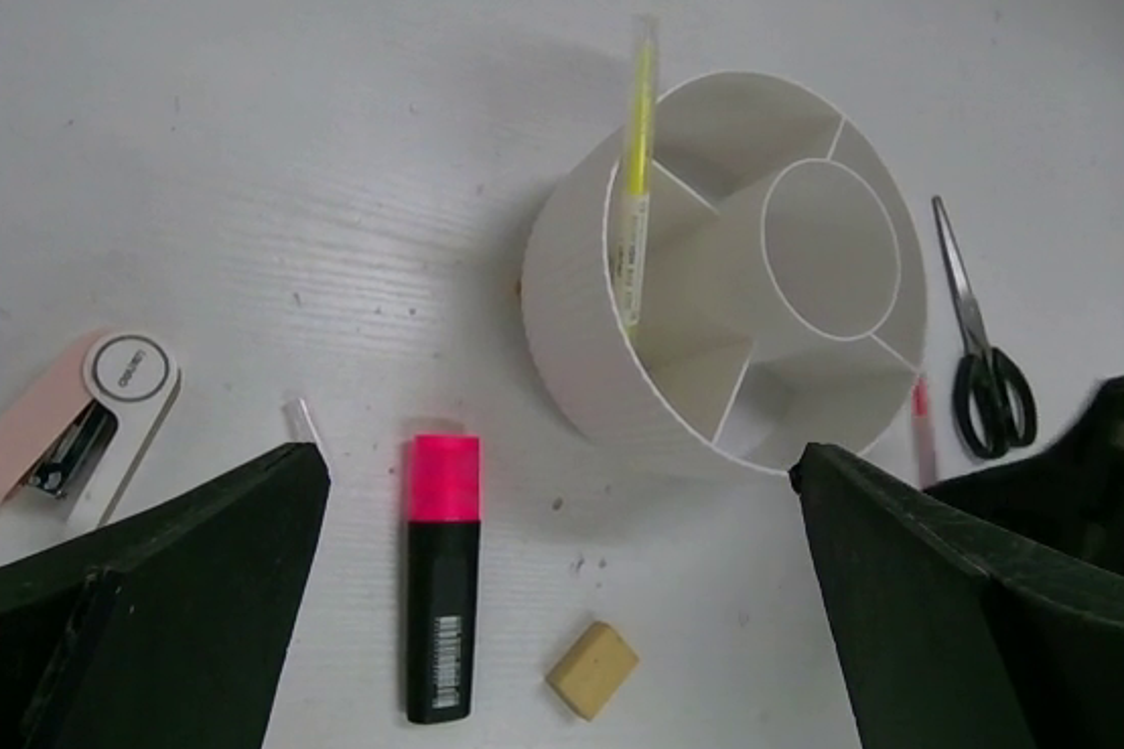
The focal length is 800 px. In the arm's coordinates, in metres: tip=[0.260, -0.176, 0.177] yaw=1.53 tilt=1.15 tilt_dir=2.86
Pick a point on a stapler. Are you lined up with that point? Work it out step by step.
Stapler: pixel (96, 411)
Spot straight below the gripper: (367, 497)
Offset right in the image ≈ -0.088 m
Offset up in the image ≈ 0.023 m
Image right, in the arm's axes = (cos(yaw), sin(yaw)) = (cos(1.53), sin(1.53)) = (0.041, 0.999)
Image up, in the arm's axes = (-sin(yaw), cos(yaw)) = (-0.999, 0.041)
Move = offset right * image right + offset up * image up = -0.088 * (0.041, 0.999) + 0.023 * (-0.999, 0.041) = (-0.027, -0.087) m
Goal = tip + move = (0.260, -0.176) + (-0.027, -0.087) = (0.233, -0.263) m
Length of the move = sqrt((-0.027)^2 + (-0.087)^2) = 0.091 m
Lined up (within 0.02 m)? 0.091 >= 0.02, so no
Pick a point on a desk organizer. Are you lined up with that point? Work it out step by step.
Desk organizer: pixel (778, 342)
Spot straight below the gripper: (367, 497)
Offset right in the image ≈ 0.110 m
Offset up in the image ≈ 0.049 m
Image right, in the arm's axes = (cos(yaw), sin(yaw)) = (cos(1.53), sin(1.53)) = (0.041, 0.999)
Image up, in the arm's axes = (-sin(yaw), cos(yaw)) = (-0.999, 0.041)
Move = offset right * image right + offset up * image up = 0.110 * (0.041, 0.999) + 0.049 * (-0.999, 0.041) = (-0.044, 0.112) m
Goal = tip + move = (0.260, -0.176) + (-0.044, 0.112) = (0.216, -0.064) m
Length of the move = sqrt((-0.044)^2 + 0.112^2) = 0.120 m
Lined up (within 0.02 m)? 0.120 >= 0.02, so no
